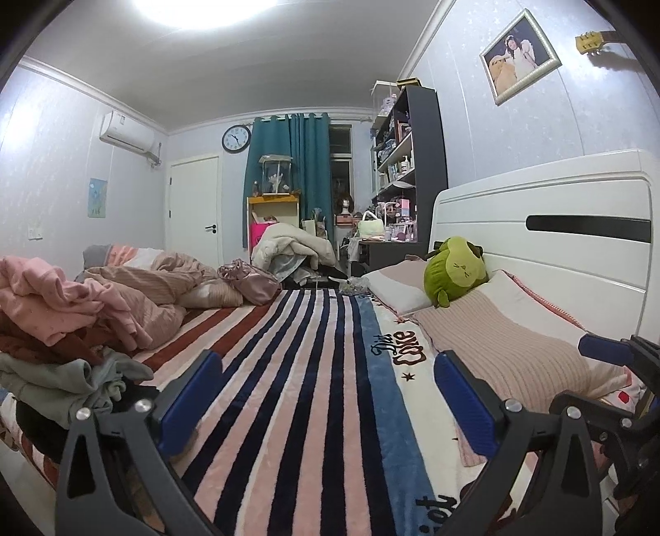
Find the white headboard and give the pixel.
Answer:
(557,231)

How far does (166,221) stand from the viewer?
309.7cm

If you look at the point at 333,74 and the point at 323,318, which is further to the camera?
the point at 333,74

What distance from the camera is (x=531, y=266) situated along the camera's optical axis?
68.1cm

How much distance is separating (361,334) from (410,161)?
4.939ft

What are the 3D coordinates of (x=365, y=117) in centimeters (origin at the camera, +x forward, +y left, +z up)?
(294.1, -47.3, 217.4)

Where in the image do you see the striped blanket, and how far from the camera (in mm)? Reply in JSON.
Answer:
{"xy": [297, 371], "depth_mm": 619}

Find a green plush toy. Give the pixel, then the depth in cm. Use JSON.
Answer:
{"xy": [454, 272], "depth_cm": 83.5}

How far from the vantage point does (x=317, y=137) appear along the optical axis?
290.1 cm

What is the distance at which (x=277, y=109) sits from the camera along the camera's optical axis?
283.2 cm

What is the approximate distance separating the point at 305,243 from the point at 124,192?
94.66 inches

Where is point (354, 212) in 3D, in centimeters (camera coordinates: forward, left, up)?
(317.7, -29.7, 83.4)

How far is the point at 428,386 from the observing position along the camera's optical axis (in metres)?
0.510

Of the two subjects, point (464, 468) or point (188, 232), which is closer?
point (464, 468)

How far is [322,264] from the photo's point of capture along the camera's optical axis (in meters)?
2.156

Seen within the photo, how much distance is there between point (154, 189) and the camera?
2776 millimetres

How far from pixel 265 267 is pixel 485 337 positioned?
168.1 centimetres

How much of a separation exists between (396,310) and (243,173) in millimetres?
2926

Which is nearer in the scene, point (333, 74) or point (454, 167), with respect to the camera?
point (454, 167)

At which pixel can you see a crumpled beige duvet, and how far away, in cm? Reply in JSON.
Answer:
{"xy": [173, 285], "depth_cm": 86.3}

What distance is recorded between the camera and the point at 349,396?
501mm
